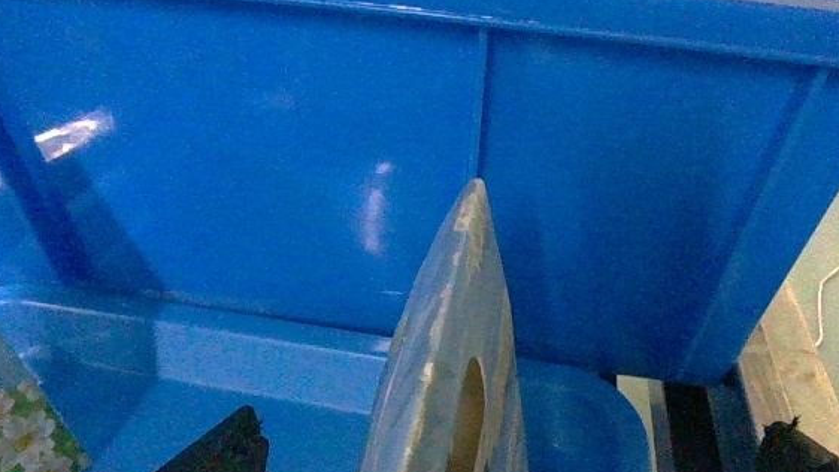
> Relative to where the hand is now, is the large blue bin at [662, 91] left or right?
The answer is right.
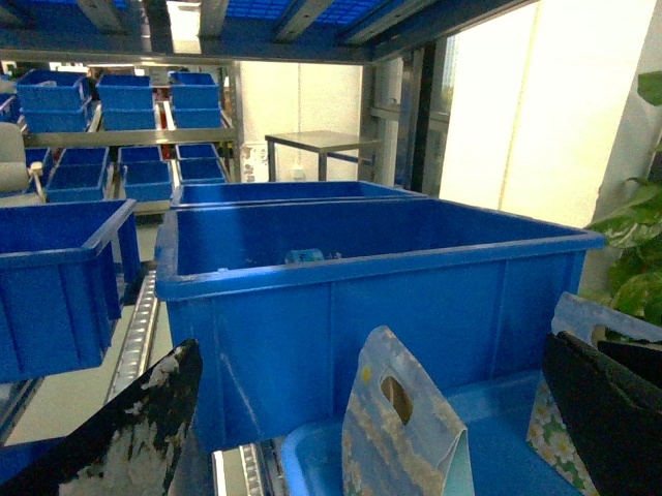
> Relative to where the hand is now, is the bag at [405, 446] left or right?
The answer is right.
